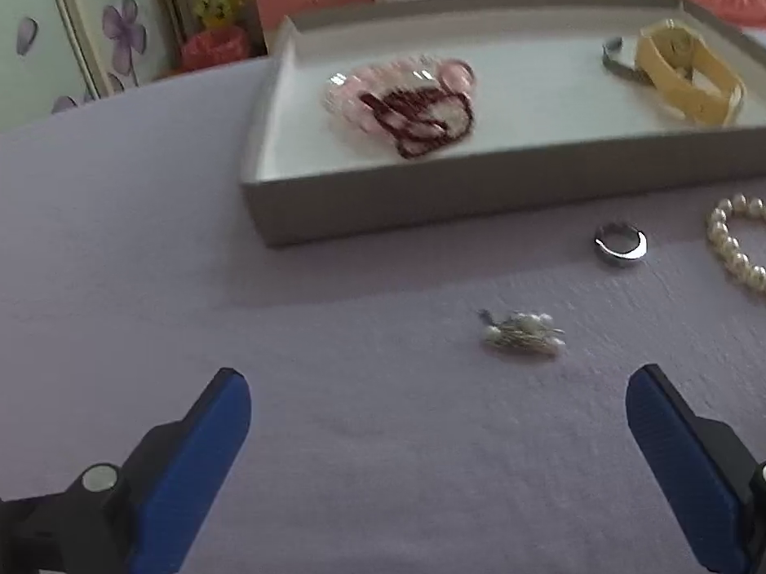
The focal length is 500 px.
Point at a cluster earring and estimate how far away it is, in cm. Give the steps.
Pixel: (521, 333)
Opposite edges: (482, 332), (563, 336)
Span in pixels = √((563 - 482)² + (336 - 332)²) = 81 px
True span ≈ 2.8 cm
Depth = focal length × true span / span in pixels = 500 × 2.8 / 81 = 17.3 cm
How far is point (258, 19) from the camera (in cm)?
176.7
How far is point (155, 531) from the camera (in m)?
0.062
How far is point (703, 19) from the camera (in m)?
0.339
